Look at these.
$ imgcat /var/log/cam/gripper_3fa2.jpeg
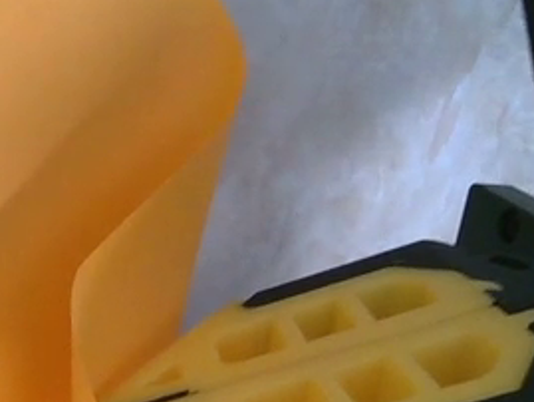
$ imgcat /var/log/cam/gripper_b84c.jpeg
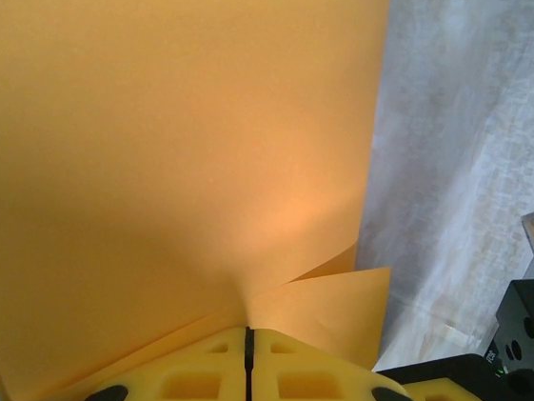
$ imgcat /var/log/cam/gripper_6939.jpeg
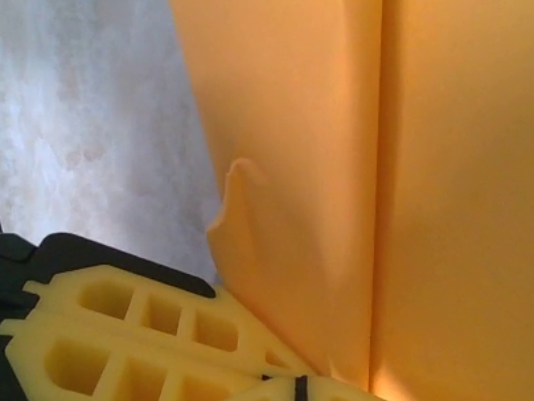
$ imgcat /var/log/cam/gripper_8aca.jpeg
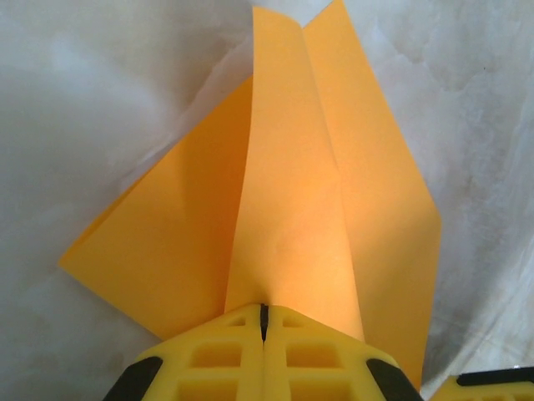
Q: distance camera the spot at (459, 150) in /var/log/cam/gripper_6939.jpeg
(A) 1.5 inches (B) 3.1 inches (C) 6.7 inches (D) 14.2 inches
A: B
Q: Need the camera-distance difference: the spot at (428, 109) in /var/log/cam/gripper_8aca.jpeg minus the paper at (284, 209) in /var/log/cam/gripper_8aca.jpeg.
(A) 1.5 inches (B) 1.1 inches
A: A
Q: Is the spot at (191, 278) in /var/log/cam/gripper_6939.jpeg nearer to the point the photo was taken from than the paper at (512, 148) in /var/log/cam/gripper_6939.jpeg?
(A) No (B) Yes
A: A
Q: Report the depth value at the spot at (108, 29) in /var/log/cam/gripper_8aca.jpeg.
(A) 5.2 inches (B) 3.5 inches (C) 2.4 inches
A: C
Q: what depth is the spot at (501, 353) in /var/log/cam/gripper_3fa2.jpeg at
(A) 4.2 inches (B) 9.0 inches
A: A
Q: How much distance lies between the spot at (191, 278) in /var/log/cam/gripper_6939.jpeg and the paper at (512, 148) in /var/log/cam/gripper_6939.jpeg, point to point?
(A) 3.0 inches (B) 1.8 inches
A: A
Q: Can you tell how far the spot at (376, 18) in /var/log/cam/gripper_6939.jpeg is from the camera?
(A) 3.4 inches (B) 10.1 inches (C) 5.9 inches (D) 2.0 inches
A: A
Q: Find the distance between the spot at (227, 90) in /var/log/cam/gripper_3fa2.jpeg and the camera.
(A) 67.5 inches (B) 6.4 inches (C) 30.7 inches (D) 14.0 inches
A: B
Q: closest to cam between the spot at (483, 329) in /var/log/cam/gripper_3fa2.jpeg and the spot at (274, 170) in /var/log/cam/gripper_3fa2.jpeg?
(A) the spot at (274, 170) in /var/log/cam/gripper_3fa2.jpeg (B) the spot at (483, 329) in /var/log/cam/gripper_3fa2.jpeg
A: B
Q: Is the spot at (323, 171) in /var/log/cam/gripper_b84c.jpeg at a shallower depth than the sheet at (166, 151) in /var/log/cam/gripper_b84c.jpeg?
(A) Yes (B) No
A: B
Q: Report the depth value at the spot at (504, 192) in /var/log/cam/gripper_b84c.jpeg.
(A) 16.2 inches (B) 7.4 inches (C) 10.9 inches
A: C
